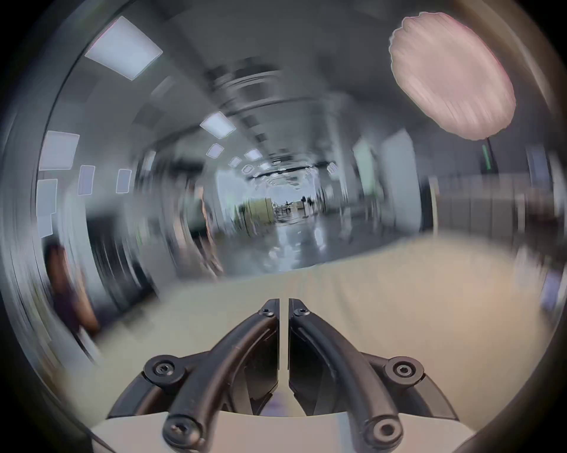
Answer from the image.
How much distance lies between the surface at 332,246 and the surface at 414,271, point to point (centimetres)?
223.8 centimetres

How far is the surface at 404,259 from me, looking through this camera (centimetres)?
68.7 centimetres

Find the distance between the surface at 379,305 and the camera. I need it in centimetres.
45.9 centimetres

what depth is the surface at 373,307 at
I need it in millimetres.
462 millimetres

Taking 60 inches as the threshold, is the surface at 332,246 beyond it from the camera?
yes

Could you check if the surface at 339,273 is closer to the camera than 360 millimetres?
no

